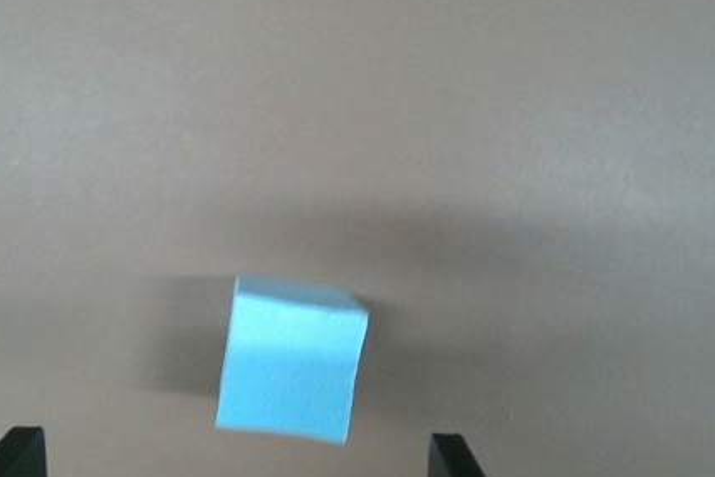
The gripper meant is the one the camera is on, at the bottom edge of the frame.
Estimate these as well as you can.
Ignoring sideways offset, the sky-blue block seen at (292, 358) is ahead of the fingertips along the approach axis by 0.117 metres.
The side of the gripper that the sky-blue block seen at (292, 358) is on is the right.
